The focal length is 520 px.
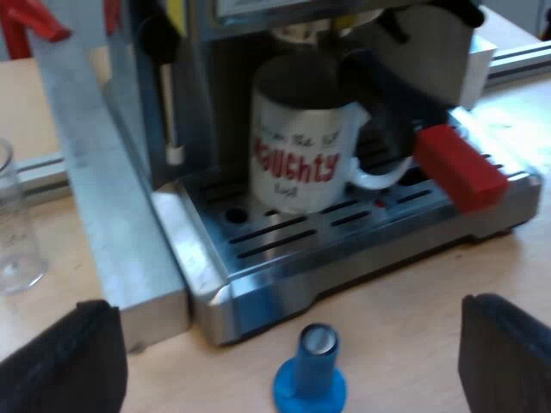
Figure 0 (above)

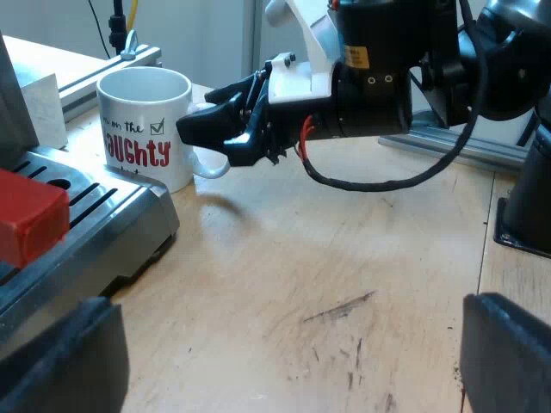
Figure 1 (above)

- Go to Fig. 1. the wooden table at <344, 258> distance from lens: 440 mm
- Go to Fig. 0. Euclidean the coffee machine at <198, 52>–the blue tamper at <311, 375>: 228 mm
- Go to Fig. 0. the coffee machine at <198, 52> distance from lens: 359 mm
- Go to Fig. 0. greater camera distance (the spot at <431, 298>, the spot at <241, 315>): the spot at <431, 298>
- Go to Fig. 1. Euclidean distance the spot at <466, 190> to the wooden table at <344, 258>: 186 mm
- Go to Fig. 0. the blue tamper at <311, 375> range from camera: 328 mm
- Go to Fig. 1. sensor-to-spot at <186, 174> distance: 498 mm
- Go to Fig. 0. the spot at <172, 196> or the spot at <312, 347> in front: the spot at <312, 347>
